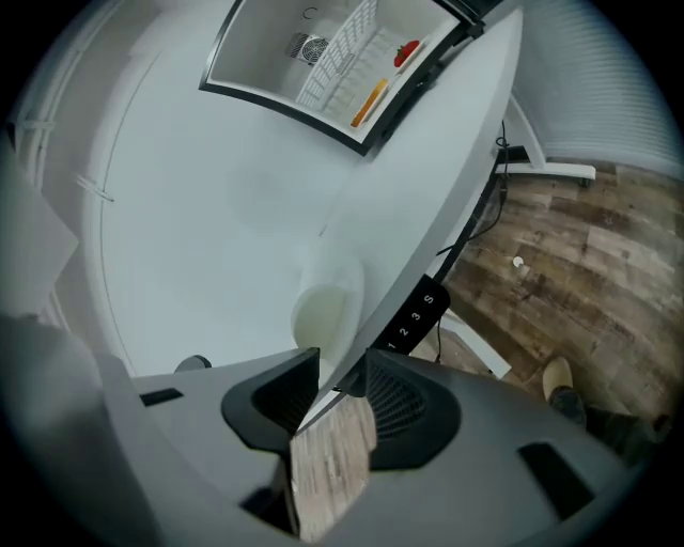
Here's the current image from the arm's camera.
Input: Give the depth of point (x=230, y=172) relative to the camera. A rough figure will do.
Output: about 0.53 metres
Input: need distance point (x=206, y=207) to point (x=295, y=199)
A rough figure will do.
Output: about 0.41 metres
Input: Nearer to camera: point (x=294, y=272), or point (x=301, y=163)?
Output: point (x=301, y=163)
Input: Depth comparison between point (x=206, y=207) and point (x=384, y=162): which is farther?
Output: point (x=206, y=207)
